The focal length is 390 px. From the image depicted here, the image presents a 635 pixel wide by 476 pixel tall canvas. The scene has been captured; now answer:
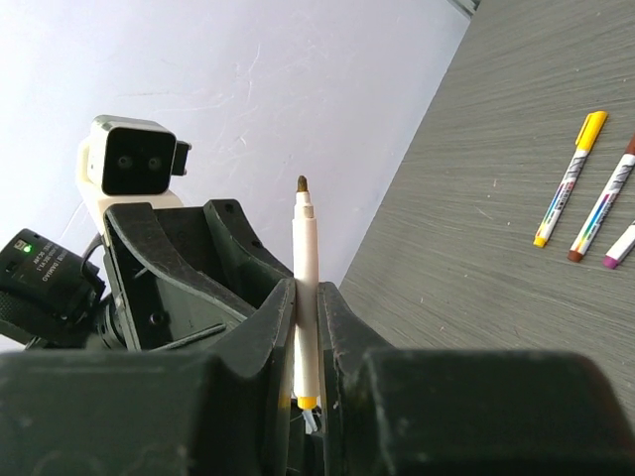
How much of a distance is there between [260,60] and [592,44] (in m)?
0.462

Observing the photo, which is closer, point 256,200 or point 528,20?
point 528,20

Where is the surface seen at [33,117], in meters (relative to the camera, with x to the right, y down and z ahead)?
(-0.409, -0.184, 0.566)

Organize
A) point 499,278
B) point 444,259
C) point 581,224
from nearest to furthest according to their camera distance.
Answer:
point 581,224 < point 499,278 < point 444,259

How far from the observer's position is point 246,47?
63.7cm

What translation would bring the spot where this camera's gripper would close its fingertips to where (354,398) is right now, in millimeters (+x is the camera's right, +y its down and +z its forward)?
(7, 0, -104)

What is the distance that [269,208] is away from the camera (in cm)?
69.7

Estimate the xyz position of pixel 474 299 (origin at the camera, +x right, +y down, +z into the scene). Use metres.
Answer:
(0.173, 0.061, 0.414)

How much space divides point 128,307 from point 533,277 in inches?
13.61

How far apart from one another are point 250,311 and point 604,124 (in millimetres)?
391

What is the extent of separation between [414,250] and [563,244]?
21.3 cm

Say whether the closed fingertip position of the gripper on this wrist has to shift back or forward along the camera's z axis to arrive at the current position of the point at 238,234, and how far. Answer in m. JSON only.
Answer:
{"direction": "forward", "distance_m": 0.078}

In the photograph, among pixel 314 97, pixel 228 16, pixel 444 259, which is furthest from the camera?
pixel 314 97

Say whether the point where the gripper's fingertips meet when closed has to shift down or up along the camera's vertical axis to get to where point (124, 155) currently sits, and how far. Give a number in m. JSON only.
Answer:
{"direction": "up", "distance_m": 0.067}

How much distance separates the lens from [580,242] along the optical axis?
32.8 centimetres

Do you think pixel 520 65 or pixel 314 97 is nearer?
pixel 520 65

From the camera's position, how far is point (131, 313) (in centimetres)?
18.5

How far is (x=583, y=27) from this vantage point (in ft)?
1.455

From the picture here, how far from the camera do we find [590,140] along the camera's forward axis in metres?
0.364

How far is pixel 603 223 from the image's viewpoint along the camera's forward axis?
1.072 ft

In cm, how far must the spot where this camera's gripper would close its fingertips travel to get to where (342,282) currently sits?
55.0

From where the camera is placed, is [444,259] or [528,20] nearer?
[444,259]

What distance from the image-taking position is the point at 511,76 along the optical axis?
52.0 centimetres

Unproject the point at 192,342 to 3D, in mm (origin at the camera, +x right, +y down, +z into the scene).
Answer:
(-54, 45, 176)

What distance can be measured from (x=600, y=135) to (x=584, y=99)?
0.191 ft

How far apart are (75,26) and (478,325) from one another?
0.672 meters

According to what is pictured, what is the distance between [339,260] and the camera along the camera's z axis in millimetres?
755
